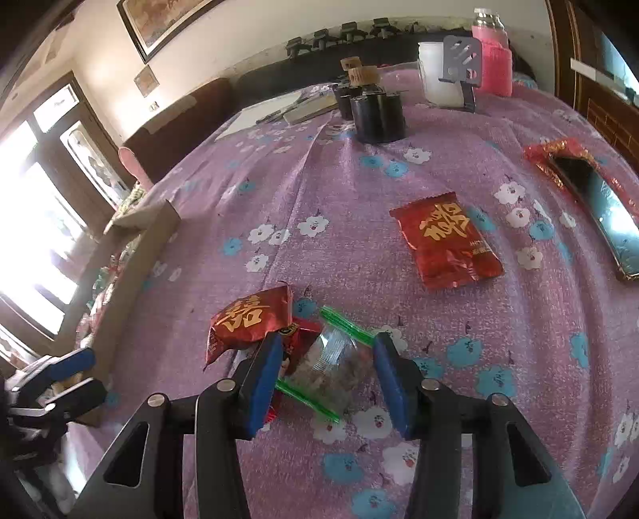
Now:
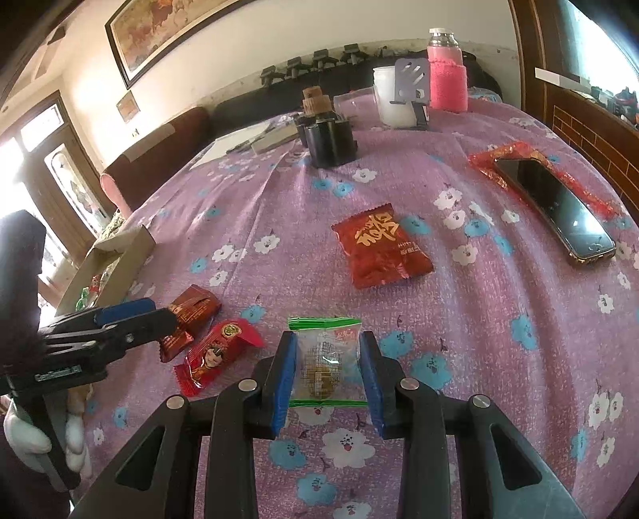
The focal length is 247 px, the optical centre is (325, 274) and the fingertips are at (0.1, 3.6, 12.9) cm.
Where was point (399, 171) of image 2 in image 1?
[455, 155]
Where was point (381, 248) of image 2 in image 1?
[452, 245]
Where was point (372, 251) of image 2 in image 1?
[443, 247]
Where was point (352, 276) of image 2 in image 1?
[420, 273]
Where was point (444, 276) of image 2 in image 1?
[511, 280]
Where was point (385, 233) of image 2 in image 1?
[456, 227]
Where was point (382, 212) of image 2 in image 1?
[448, 202]
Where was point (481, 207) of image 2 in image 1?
[542, 207]
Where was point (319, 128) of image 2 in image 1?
[368, 101]
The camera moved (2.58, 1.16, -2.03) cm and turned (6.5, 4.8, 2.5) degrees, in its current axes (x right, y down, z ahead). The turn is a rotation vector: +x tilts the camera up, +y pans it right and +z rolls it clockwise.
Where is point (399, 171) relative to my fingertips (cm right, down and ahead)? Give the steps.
Match in image 1: (455, 155)
Lens distortion: too large to triangulate
Depth by eye ≈ 23.6 cm
Right of the camera ≈ 7.8 cm
Down from the camera ≈ -10.9 cm
From the fingertips = (right, down, depth) - fingertips = (7.8, -10.9, 23.6) - (0.1, 3.6, 12.9) = (7.7, -14.5, 10.7) cm
If I closed now, would that point be between the fingertips? no
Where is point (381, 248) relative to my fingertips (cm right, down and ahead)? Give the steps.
Match in image 1: (452, 245)
Lens distortion: too large to triangulate
Depth by eye ≈ 15.6 cm
Right of the camera = (x - centre x) · depth / focal length = (381 - 325) · 15.6 / 247 = 3.5 cm
Down from the camera = (y - centre y) · depth / focal length = (248 - 274) · 15.6 / 247 = -1.6 cm
From the fingertips = (right, down, depth) - fingertips = (3.5, -1.6, 15.6) - (0.1, 3.6, 12.9) = (3.4, -5.2, 2.7) cm
If I closed now, would that point be between the fingertips? no
